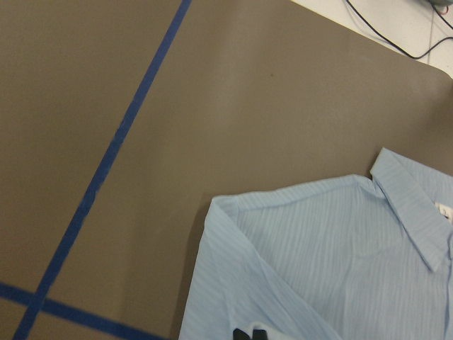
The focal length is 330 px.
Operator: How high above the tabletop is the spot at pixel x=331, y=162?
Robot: 0 mm.
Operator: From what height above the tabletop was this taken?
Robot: 273 mm.
